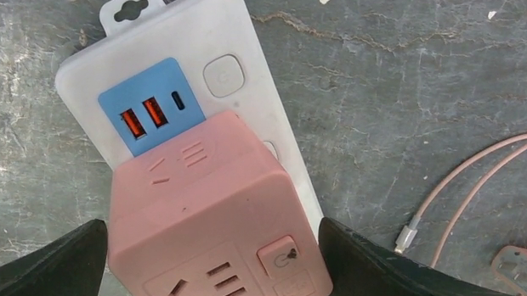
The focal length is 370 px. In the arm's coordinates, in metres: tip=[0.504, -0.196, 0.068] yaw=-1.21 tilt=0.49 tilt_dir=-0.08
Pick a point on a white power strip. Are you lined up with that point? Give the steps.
White power strip: at (195, 30)
Spot straight below the gripper: (211, 226)
Error right in the image ≈ 0.001 m
Error up in the image ≈ 0.072 m
Image right, in the arm's axes = (cos(yaw), sin(yaw)) = (cos(-1.21), sin(-1.21)) = (0.353, -0.936)
Image up, in the arm's axes = (-sin(yaw), cos(yaw)) = (0.936, 0.353)
Move = error right × image right + error up × image up = 0.001 × (0.353, -0.936) + 0.072 × (0.936, 0.353) = (0.068, 0.024) m
Target = tip + move = (0.504, -0.196) + (0.068, 0.024) = (0.572, -0.172) m
Length of the move = √(0.068² + 0.024²) = 0.072 m
Lined up (within 0.02 m)? 0.072 ≥ 0.02, so no
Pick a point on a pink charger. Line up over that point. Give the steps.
Pink charger: at (216, 262)
Spot straight below the gripper: (211, 226)
Error right in the image ≈ -0.005 m
Error up in the image ≈ 0.008 m (measured in the arm's xy plane; from this camera angle, the point appears below the landing spot)
Image right, in the arm's axes = (cos(yaw), sin(yaw)) = (cos(-1.21), sin(-1.21)) = (0.353, -0.936)
Image up, in the arm's axes = (-sin(yaw), cos(yaw)) = (0.936, 0.353)
Move = error right × image right + error up × image up = -0.005 × (0.353, -0.936) + 0.008 × (0.936, 0.353) = (0.006, 0.008) m
Target = tip + move = (0.504, -0.196) + (0.006, 0.008) = (0.510, -0.188) m
Length of the move = √(0.006² + 0.008²) = 0.010 m
Lined up before the move (within 0.02 m)? 0.010 < 0.02, so yes
